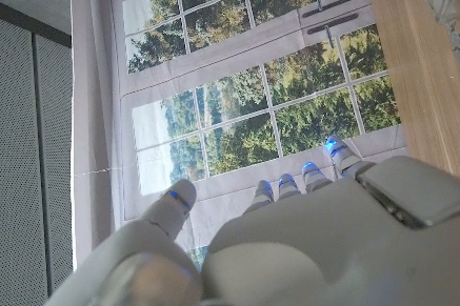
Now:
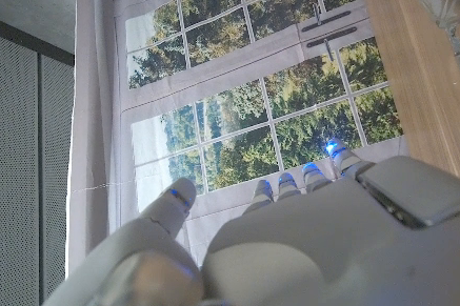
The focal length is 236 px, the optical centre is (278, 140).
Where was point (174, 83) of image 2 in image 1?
[173, 68]
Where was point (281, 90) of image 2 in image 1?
[281, 78]
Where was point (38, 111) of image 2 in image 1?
[35, 93]
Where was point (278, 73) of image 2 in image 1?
[278, 59]
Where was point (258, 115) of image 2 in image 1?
[258, 101]
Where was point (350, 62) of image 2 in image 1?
[350, 50]
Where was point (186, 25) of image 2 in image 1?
[185, 8]
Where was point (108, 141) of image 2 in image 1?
[109, 125]
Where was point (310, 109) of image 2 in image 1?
[309, 97]
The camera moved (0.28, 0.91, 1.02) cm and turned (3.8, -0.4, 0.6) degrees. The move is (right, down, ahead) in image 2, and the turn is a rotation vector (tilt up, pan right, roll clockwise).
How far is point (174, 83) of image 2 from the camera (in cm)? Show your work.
In image 1: (173, 68)
Lens distortion: small, but non-square pixels can throw off triangulation
Estimated depth ≈ 68.0 cm
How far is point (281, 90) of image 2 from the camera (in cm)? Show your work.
In image 1: (281, 78)
Lens distortion: small, but non-square pixels can throw off triangulation
Estimated depth ≈ 60.4 cm
